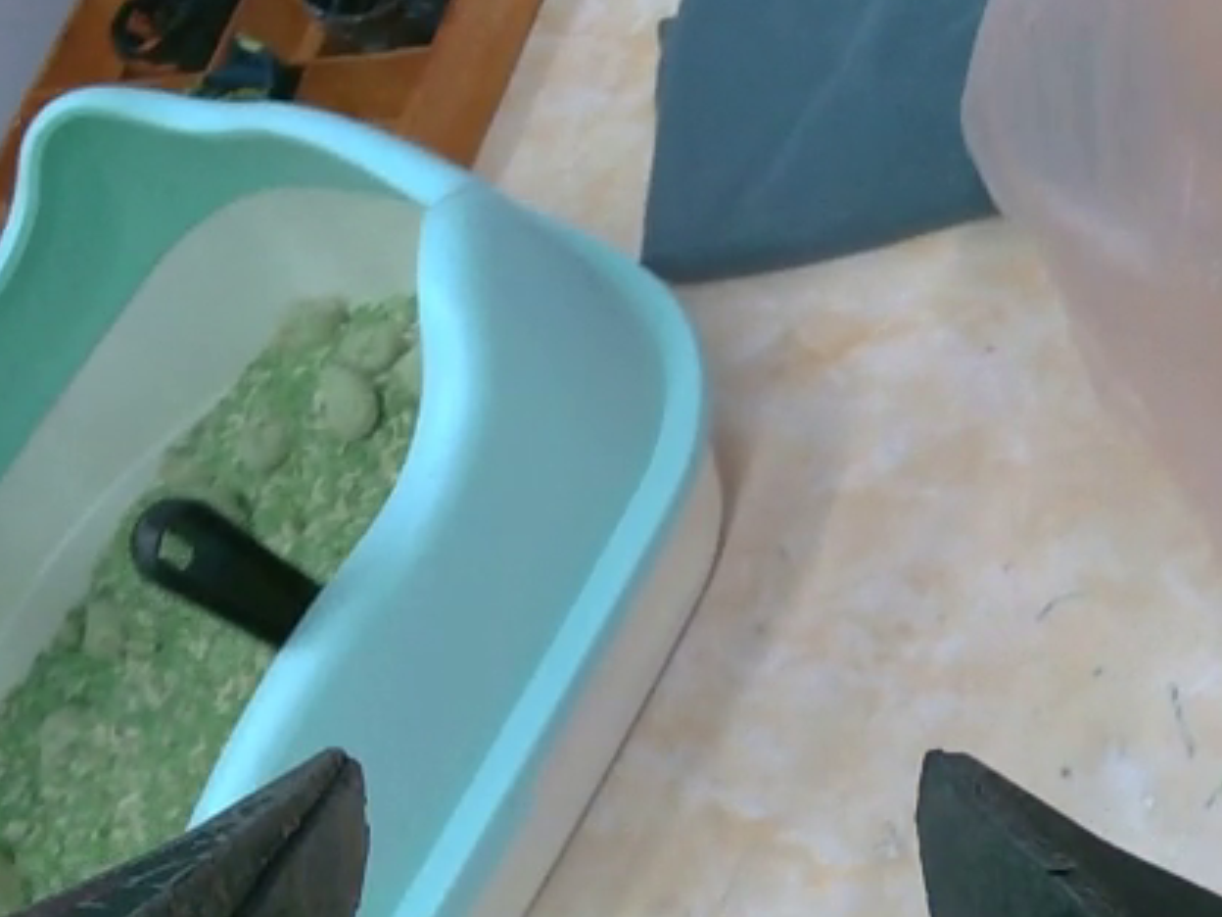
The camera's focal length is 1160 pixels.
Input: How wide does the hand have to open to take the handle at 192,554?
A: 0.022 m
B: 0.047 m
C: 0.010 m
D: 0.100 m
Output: A
